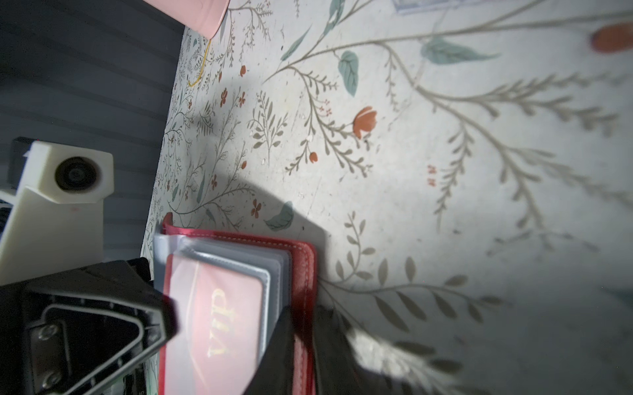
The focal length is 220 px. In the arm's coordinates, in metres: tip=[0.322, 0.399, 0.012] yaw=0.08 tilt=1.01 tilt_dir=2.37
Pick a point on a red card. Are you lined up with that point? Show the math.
Red card: at (219, 318)
Where the gripper would land if lowered straight down: (308, 320)
Gap right in the picture ≈ -0.034 m
Gap up in the picture ≈ -0.001 m
Picture right, in the arm's axes = (cos(yaw), sin(yaw)) = (cos(0.08), sin(0.08)) = (0.997, 0.080)
Picture up, in the arm's axes = (-sin(yaw), cos(yaw)) = (-0.080, 0.997)
Move = gap right * picture right + gap up * picture up = -0.034 * (0.997, 0.080) + (-0.001) * (-0.080, 0.997) = (-0.034, -0.004) m
Goal = tip + move = (0.322, 0.399) + (-0.034, -0.004) = (0.288, 0.395) m
Distance to move = sqrt((-0.034)^2 + (-0.004)^2) = 0.034 m
Lined up (within 0.02 m)? 0.034 >= 0.02, so no
